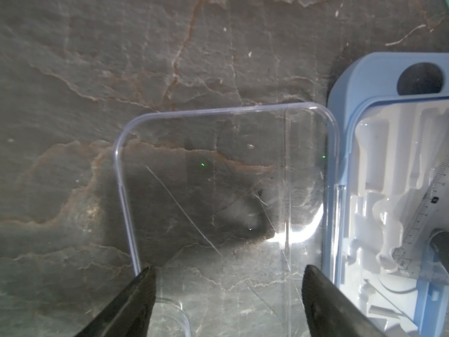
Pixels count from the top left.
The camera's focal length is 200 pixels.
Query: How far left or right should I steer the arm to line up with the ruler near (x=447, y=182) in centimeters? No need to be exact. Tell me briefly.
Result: Around 13 cm to the right.
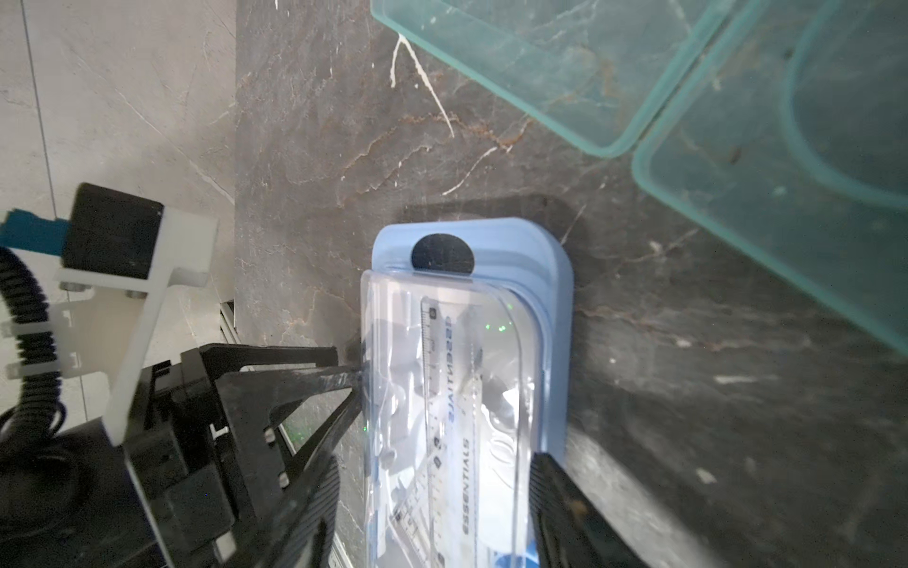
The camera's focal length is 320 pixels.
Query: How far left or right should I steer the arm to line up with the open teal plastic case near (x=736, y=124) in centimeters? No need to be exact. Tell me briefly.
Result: Around 7 cm to the right.
